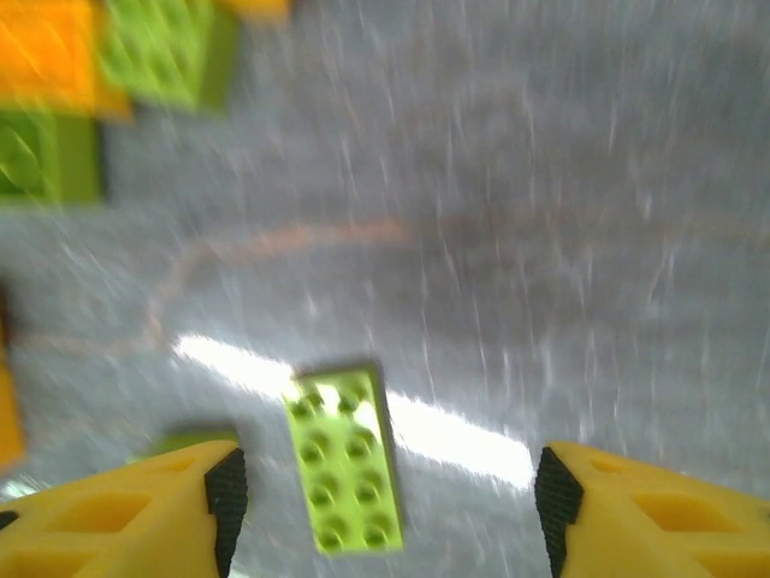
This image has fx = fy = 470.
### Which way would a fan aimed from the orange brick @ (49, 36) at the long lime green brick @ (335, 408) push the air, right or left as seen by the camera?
right

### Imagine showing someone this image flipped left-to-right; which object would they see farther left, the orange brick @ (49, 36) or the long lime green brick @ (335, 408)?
the long lime green brick

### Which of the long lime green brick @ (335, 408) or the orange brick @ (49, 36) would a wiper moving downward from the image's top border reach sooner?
the orange brick

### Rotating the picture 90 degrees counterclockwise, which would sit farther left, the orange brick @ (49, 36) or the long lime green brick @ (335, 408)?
the orange brick

